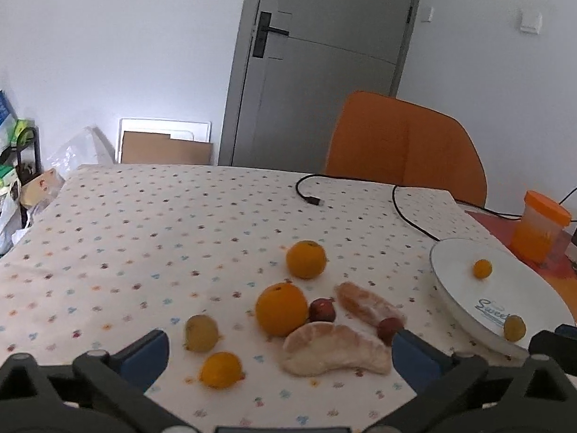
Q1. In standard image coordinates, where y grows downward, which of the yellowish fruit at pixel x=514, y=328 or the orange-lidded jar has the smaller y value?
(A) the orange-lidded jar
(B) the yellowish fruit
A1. A

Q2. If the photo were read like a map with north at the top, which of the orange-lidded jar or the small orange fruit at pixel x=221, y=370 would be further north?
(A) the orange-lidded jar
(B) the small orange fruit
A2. A

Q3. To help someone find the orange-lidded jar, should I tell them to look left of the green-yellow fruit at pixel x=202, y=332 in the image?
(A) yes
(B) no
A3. B

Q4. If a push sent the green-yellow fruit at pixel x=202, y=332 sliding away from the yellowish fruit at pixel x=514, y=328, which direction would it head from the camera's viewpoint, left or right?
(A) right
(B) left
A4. B

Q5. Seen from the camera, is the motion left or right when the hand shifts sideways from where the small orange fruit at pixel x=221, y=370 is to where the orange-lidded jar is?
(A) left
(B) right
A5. B

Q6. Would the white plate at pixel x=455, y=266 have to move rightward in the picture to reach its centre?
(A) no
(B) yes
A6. A

